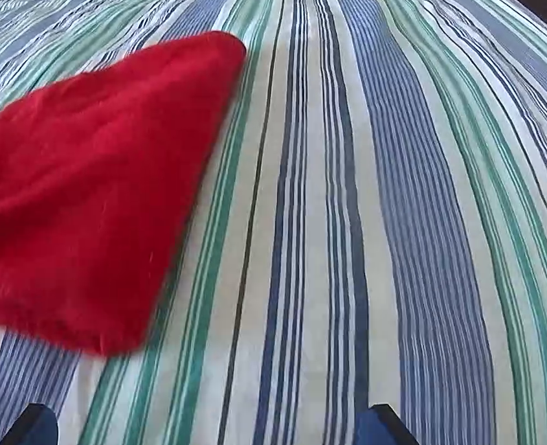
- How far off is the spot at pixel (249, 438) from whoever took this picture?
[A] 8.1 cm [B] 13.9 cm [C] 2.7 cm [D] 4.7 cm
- [B]
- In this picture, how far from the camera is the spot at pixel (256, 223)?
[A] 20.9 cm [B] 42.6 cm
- [A]
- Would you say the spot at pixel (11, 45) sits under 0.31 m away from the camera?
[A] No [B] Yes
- [A]
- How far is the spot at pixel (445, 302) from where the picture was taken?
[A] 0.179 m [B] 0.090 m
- [A]
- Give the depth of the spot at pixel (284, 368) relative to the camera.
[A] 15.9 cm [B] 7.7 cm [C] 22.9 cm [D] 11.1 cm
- [A]
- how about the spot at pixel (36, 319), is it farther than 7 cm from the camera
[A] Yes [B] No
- [A]
